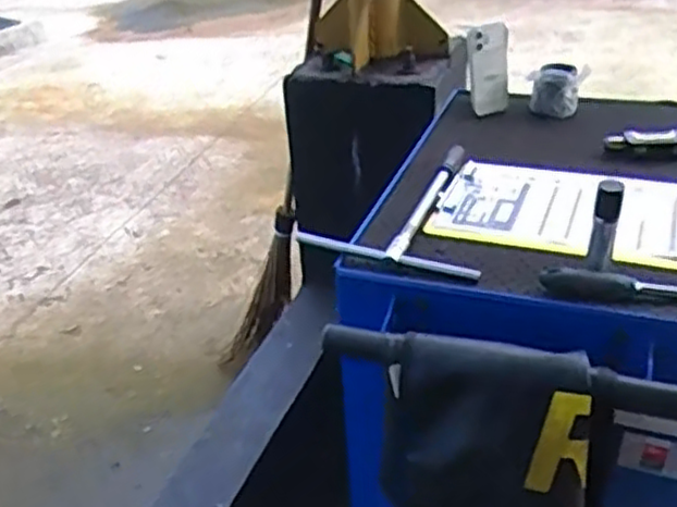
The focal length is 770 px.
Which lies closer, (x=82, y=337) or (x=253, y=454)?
(x=253, y=454)

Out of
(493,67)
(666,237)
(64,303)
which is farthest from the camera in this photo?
(64,303)

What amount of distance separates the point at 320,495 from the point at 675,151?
90.1cm

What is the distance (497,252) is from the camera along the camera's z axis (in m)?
0.95

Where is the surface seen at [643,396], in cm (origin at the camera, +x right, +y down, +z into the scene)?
(31.7, 14.9, 80.5)

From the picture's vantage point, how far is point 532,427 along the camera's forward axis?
81.3 centimetres

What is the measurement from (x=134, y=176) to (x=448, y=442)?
2.20 metres

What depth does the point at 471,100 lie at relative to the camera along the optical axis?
1.28 metres

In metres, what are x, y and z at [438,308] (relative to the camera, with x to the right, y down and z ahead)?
(0.119, 0.066, 0.924)

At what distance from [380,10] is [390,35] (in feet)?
0.25

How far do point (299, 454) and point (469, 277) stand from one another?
2.240ft

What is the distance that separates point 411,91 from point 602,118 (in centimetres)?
34.7

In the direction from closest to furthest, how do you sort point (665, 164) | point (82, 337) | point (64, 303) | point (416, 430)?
point (416, 430) → point (665, 164) → point (82, 337) → point (64, 303)

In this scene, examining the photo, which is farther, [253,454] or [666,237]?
[253,454]

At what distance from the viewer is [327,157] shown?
1561mm

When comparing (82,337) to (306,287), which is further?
(82,337)

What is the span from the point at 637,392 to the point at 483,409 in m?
0.16

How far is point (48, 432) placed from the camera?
1990mm

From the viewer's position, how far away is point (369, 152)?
1.52 metres

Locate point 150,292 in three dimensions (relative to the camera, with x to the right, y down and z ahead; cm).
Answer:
(-60.2, 12.4, 243.5)

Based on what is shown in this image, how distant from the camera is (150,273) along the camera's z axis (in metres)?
2.55

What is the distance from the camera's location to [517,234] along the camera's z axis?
3.301 ft

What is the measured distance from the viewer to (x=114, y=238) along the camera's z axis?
8.404 feet
